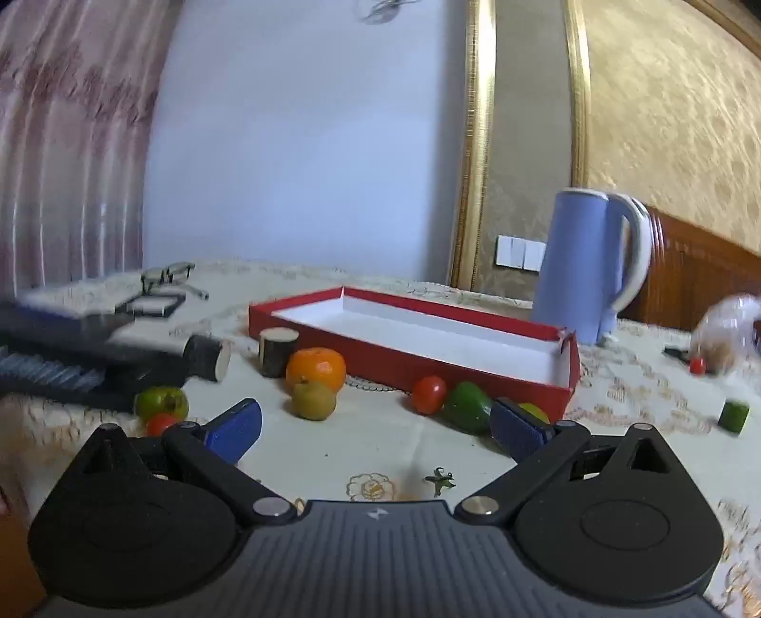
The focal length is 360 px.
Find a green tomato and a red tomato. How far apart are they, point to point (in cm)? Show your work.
Green tomato: pixel (157, 400), depth ≈ 18.9 cm
Red tomato: pixel (429, 393), depth ≈ 24.5 cm
Difference across the image ≈ 17.5 cm
Depth difference = 24.5 - 18.9 = 5.6 cm
Total distance = √(difference across the image² + depth difference²) = √(17.5² + 5.6²) = 18.4 cm
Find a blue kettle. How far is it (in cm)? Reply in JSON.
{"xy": [582, 288], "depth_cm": 45.4}
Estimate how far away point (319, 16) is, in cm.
95.8
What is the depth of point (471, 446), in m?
0.219
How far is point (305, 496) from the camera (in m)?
0.152
